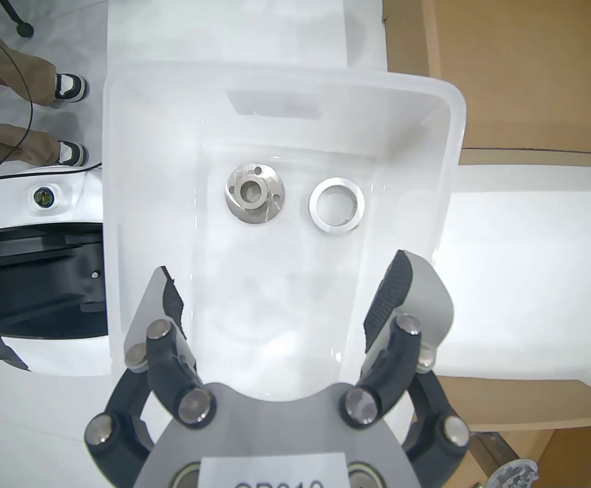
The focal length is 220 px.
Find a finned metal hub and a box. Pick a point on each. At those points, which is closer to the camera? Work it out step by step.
Finned metal hub: at (255, 192), depth ≈ 21.0 cm
Box: at (505, 58), depth ≈ 18.2 cm
Compare the depths: 18.2 < 21.0
Closer to the camera: box
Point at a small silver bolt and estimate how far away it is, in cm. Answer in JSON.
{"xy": [99, 429], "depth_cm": 5.9}
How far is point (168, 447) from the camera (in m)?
0.049
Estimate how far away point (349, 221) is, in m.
0.214
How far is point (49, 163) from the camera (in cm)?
74.5
